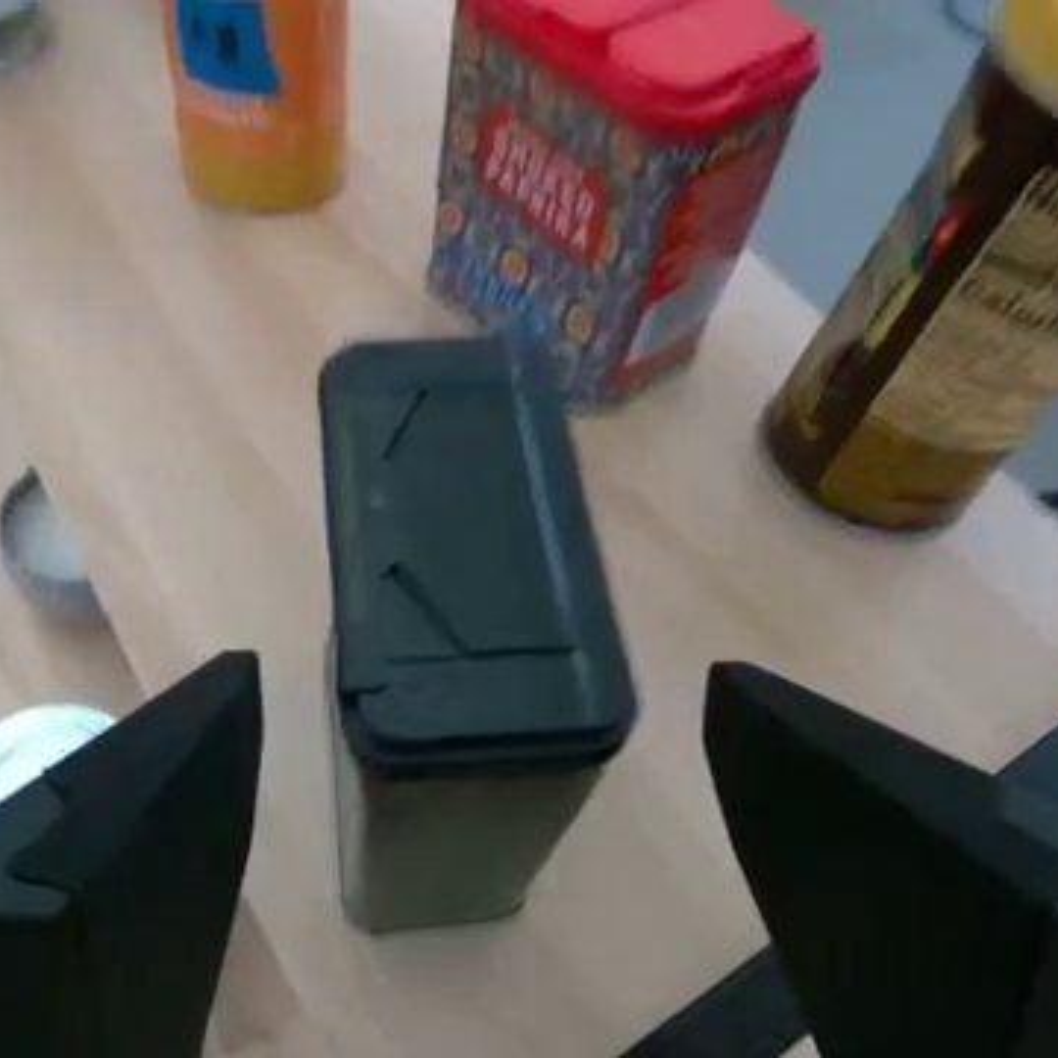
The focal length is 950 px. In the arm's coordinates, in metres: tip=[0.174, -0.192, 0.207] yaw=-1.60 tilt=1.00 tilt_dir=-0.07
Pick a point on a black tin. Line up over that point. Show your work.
Black tin: at (465, 615)
Going straight down, the gripper lands at: (490, 696)
Gap right in the picture ≈ -0.004 m
Gap up in the picture ≈ 0.003 m
Picture right, in the arm's axes = (cos(yaw), sin(yaw)) = (cos(-1.60), sin(-1.60)) = (-0.029, -1.000)
Picture up, in the arm's axes = (-sin(yaw), cos(yaw)) = (1.000, -0.029)
Move = gap right × picture right + gap up × picture up = -0.004 × (-0.029, -1.000) + 0.003 × (1.000, -0.029) = (0.003, 0.004) m
Goal = tip + move = (0.174, -0.192) + (0.003, 0.004) = (0.177, -0.188) m
Length of the move = √(0.003² + 0.004²) = 0.005 m
Already lined up (within 0.02 m)? 0.005 < 0.02, so yes
